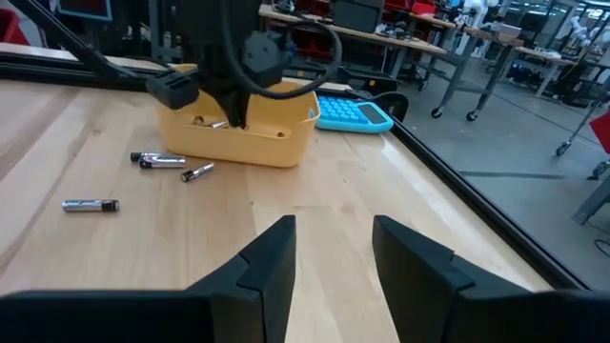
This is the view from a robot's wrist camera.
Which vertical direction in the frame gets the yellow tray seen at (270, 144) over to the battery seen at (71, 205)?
down

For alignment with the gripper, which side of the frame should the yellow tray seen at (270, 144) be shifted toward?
right

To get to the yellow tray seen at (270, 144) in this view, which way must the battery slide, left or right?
right

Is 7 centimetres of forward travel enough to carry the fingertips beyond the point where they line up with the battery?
no

